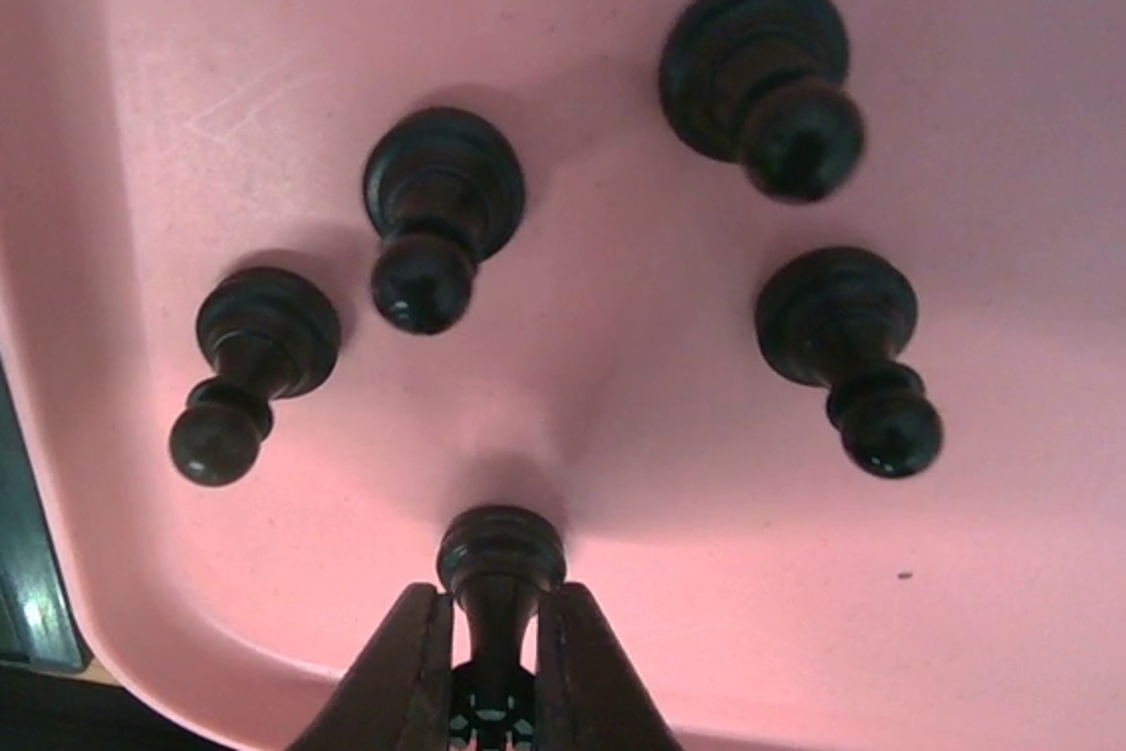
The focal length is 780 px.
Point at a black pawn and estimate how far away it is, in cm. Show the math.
Pixel: (837, 314)
Opposite edges: (788, 265), (942, 439)
Apparent size = sqrt((942 - 788)**2 + (439 - 265)**2) = 232 px
Actual size ~ 2.3 cm
Distance from the camera = focal length * actual size / apparent size = 780 * 2.3 / 232 = 7.7 cm
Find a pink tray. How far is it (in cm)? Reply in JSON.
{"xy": [169, 64], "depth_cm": 7.2}
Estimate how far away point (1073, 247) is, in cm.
7.7
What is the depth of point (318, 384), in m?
0.087
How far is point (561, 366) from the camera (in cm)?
9.0
